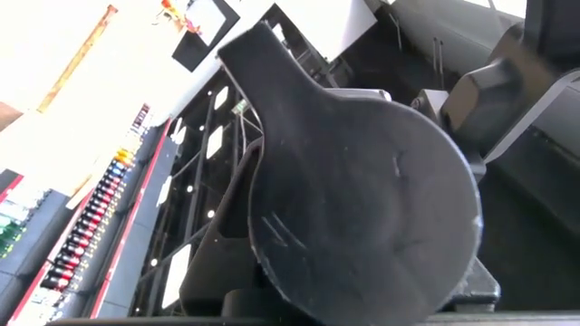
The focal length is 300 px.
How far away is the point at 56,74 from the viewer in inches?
26.20

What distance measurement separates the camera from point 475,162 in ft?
0.656

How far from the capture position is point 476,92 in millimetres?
198

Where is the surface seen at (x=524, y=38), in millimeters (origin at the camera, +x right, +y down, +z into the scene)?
(152, -80, 189)

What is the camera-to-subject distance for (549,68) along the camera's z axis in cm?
17.4

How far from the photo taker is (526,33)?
0.185m

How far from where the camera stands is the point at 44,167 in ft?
2.624

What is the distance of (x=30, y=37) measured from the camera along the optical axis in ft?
1.958

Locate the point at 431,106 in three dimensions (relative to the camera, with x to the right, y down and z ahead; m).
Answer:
(0.116, -0.046, 0.239)

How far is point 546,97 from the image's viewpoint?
175mm

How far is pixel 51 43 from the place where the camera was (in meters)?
0.624
